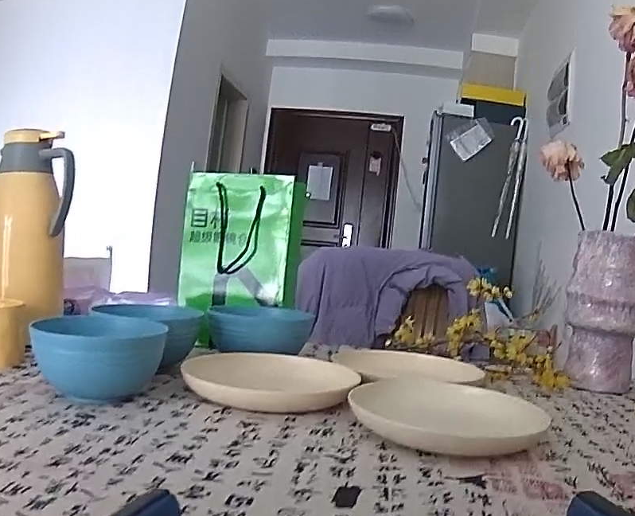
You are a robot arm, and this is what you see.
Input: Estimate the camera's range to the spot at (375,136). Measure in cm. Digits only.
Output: 526
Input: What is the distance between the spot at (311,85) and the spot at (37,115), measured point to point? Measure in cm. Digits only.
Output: 269
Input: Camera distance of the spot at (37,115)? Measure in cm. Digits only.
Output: 323
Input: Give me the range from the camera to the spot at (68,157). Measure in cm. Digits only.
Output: 79
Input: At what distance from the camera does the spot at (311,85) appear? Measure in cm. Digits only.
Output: 528
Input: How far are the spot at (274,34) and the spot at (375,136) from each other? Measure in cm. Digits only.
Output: 128
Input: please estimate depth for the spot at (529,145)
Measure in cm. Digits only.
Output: 319
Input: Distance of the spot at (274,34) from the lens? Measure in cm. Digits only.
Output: 486
